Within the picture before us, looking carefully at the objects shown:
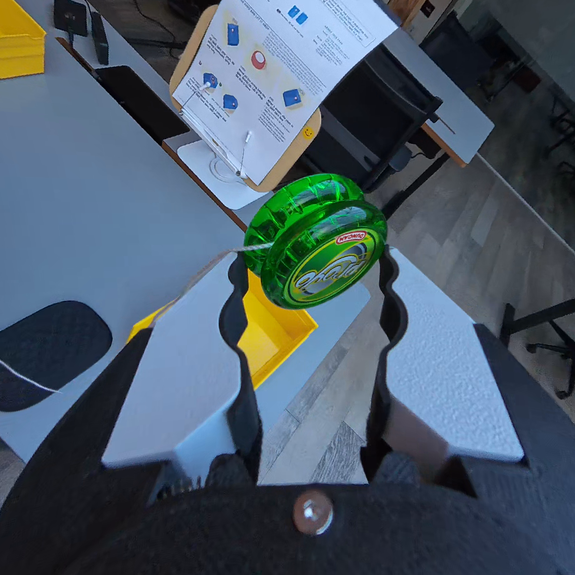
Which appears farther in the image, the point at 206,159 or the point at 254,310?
the point at 206,159

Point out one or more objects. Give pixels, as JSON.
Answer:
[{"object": "clear green yoyo", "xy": [314, 241]}]

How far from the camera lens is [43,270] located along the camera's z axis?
658 millimetres

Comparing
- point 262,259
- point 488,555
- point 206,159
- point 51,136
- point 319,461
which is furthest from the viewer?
point 319,461

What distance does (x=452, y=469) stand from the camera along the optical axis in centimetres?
6.0

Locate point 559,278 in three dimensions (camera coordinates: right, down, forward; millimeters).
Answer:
(2779, -93, 3160)

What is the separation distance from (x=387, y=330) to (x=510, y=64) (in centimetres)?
562.2

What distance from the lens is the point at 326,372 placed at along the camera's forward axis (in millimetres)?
1641

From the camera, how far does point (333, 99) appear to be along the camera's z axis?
1.442 meters

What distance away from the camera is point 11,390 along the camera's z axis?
0.552 m

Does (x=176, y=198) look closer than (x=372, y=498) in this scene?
No

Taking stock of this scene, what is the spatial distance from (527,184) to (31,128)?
4.867 m

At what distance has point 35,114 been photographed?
2.583 ft

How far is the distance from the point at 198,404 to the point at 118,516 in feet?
0.071

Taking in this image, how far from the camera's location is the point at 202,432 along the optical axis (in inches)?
2.68

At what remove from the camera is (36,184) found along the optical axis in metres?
0.721

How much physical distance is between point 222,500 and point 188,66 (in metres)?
0.885

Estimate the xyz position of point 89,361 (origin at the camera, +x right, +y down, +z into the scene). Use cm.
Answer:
(-33.0, 12.5, 60.9)
